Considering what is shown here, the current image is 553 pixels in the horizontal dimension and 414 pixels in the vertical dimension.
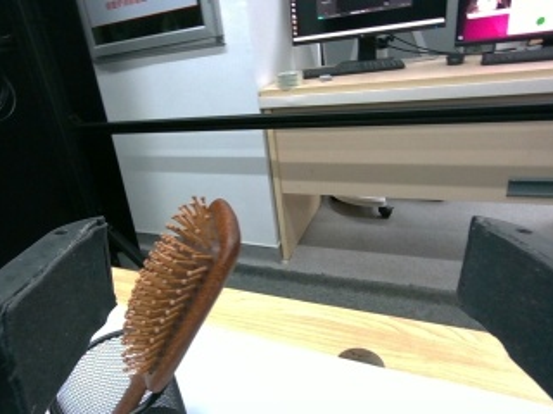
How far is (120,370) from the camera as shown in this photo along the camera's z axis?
284 mm

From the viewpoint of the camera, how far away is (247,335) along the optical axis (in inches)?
16.66

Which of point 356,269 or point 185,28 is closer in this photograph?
point 185,28

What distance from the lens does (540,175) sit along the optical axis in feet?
3.903

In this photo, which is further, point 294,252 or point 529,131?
point 294,252

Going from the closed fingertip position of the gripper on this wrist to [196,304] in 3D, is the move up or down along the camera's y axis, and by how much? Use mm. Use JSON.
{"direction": "down", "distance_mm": 50}

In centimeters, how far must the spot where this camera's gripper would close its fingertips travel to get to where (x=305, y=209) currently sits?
174.0

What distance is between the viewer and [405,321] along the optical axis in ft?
1.469

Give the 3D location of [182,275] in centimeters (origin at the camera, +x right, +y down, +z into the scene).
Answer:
(-5.5, 4.0, 21.4)

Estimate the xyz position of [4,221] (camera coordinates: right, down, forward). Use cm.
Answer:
(-103.3, 5.6, 135.0)

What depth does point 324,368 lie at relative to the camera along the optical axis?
37.3 centimetres

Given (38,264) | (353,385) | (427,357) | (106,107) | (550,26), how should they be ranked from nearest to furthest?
(38,264) → (353,385) → (427,357) → (550,26) → (106,107)

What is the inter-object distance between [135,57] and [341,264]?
119.0cm

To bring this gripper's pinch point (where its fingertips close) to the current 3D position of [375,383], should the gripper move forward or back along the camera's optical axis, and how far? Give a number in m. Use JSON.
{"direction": "forward", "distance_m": 0.239}

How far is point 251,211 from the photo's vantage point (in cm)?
158.6

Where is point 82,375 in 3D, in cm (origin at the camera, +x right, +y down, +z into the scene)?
(-14.8, 12.9, 27.5)

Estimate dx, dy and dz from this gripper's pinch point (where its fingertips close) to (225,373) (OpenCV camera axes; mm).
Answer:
(-53, 163, 265)

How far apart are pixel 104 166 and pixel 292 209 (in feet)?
2.664

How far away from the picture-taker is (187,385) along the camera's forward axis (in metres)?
0.366

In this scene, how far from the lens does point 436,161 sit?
1281mm

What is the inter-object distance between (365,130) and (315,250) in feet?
2.114

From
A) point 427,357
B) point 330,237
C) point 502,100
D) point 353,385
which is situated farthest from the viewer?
point 330,237

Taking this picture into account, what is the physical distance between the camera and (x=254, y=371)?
376 mm

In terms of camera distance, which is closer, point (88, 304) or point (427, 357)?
point (88, 304)

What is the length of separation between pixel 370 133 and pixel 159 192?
968 mm

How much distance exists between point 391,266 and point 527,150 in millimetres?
641

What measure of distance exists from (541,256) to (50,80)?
5.053 ft
